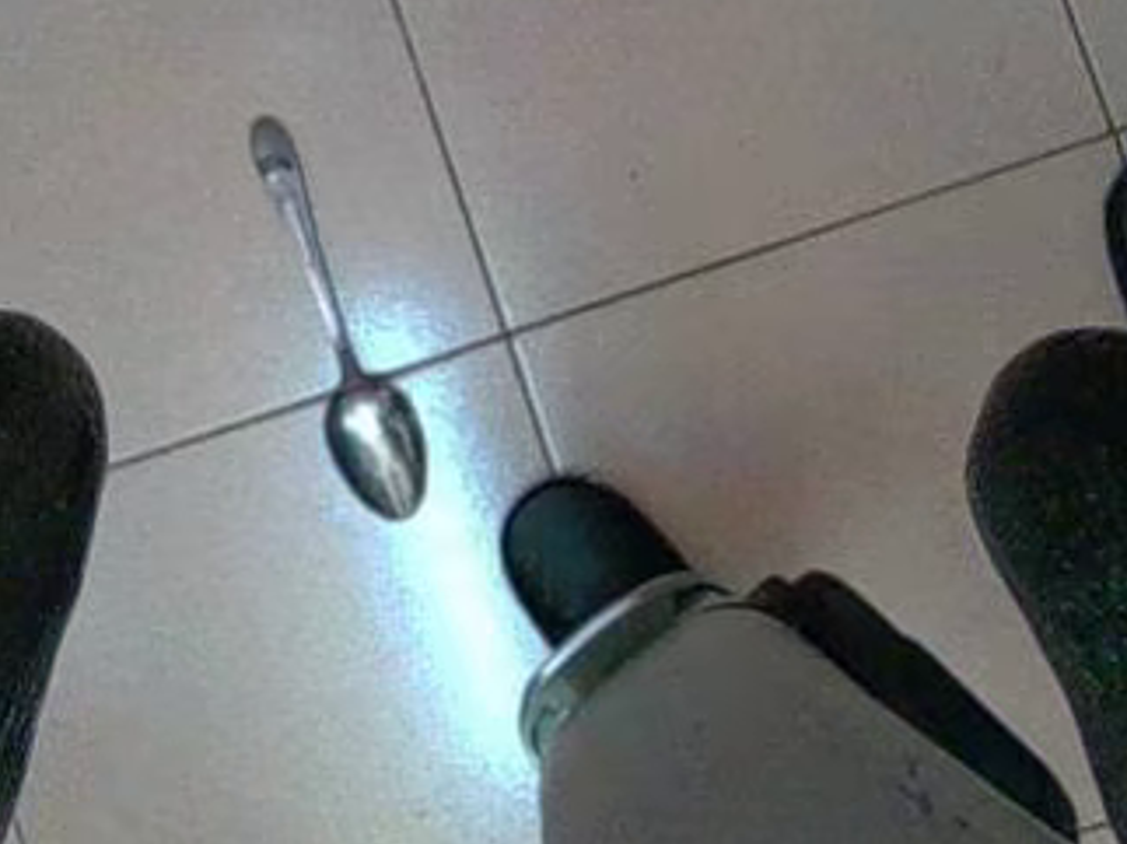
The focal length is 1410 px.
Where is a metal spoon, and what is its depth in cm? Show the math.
Pixel: (369, 443)
Endpoints: (251, 127), (408, 520)
Apparent size = √((408 - 251)² + (520 - 127)²) = 423 px
True size ≈ 19.6 cm
Distance from the camera = focal length · true size / apparent size = 1410 · 19.6 / 423 = 65.3 cm
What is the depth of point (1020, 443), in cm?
9.6
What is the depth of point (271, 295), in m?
0.655
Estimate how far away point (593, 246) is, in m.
0.646
